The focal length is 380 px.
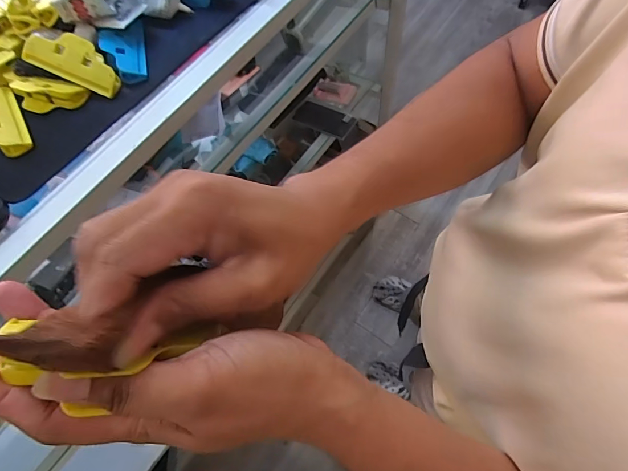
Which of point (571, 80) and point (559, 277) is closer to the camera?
point (559, 277)

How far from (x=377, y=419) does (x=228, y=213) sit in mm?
135

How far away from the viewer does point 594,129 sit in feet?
0.624

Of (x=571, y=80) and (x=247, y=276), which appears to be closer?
(x=247, y=276)

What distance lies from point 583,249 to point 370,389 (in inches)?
5.34

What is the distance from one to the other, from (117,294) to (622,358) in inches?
8.37

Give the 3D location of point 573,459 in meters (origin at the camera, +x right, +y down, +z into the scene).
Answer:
(0.130, 0.112, 0.192)

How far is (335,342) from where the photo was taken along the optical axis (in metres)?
1.312

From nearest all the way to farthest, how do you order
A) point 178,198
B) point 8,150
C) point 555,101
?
point 178,198, point 555,101, point 8,150

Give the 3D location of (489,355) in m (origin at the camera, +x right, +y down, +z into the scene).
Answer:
(0.123, 0.083, 0.267)

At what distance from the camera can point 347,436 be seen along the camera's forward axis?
19.8 centimetres

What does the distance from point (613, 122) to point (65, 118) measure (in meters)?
0.497

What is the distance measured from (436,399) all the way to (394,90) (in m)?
1.519

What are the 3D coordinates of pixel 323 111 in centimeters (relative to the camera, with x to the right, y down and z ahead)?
(2.5, -31.8, 96.7)

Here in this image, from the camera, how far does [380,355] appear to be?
1286 mm

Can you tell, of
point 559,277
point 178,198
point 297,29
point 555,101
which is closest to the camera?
point 178,198

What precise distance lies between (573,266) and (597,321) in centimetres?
3.2

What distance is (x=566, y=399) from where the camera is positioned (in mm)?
189

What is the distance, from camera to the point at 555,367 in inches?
7.67

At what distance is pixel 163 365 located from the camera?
176 millimetres

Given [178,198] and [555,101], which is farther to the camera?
[555,101]

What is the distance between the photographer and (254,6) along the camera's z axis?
48.2 cm

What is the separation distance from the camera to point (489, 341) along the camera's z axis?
0.266 m
